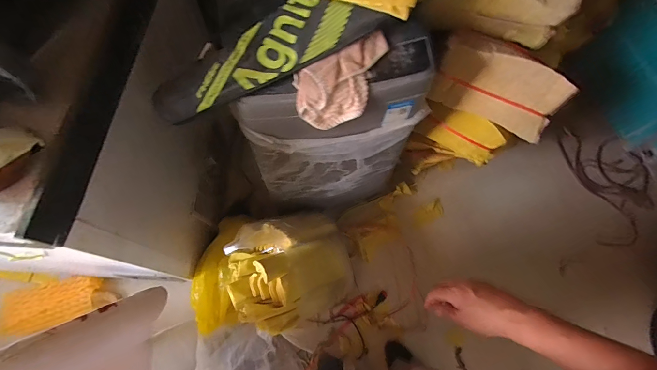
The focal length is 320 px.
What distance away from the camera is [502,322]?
435 millimetres

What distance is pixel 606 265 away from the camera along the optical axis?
4.464 ft

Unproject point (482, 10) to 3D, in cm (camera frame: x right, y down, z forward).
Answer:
(40.6, -46.0, 84.2)

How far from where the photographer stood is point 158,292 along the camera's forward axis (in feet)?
2.016

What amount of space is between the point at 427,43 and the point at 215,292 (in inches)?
39.23

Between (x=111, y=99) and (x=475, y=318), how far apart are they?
0.832 metres

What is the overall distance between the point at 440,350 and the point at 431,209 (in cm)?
58.1

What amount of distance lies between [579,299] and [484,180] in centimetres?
66.7

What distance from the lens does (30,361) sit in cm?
41.8

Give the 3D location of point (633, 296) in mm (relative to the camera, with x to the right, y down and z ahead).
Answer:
(1273, 464, 1330)

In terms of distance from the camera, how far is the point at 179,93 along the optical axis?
0.640 meters

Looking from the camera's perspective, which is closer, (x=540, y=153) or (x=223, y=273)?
(x=223, y=273)

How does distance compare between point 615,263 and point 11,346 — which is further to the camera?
point 615,263

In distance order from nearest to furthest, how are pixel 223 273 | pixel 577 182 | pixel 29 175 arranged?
pixel 29 175
pixel 223 273
pixel 577 182

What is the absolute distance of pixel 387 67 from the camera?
2.339ft

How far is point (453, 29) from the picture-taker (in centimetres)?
89.4

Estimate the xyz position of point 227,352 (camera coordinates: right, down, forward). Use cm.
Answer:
(-35.5, 58.7, 111.4)

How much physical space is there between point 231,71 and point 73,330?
20.24 inches

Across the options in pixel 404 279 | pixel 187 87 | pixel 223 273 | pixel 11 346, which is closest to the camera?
pixel 11 346

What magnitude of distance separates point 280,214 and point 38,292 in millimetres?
1020

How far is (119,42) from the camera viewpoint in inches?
28.46

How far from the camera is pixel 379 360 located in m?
1.222

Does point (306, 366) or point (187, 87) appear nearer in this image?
point (187, 87)
